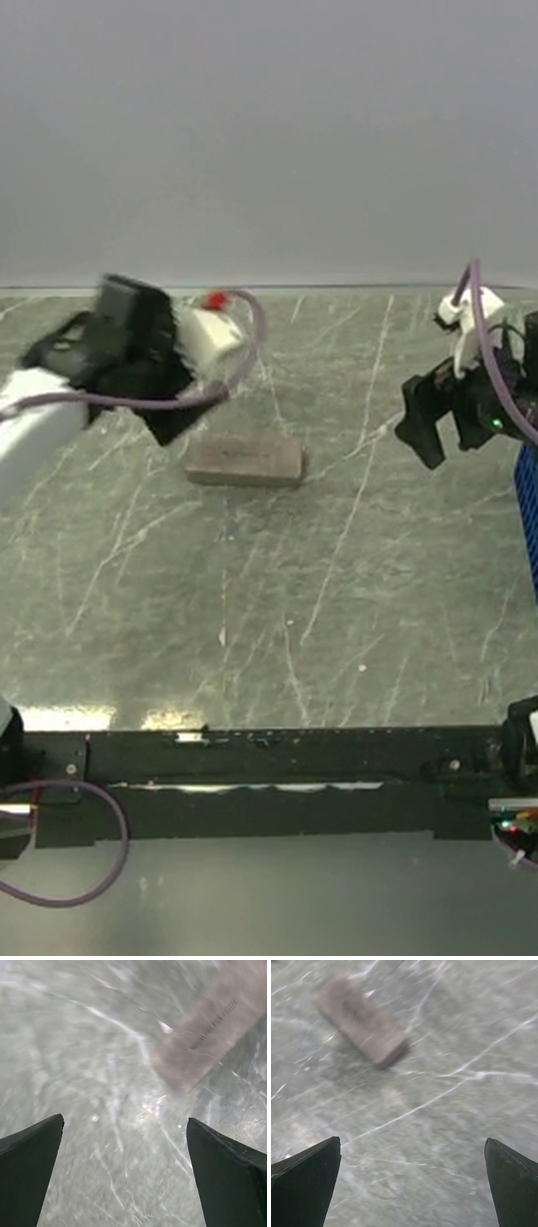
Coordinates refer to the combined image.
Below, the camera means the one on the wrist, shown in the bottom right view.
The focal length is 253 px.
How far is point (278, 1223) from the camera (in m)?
0.085
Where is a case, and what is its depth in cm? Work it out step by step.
Position in the image: (361, 1019)
Edges: (320, 982), (398, 1056)
Span in pixels = sqrt((398 - 320)^2 + (1056 - 982)^2) = 108 px
True span: about 16.8 cm
Distance = focal length * true span / span in pixels = 253 * 16.8 / 108 = 39.4 cm
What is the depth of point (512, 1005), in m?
0.425
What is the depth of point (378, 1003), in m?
0.424
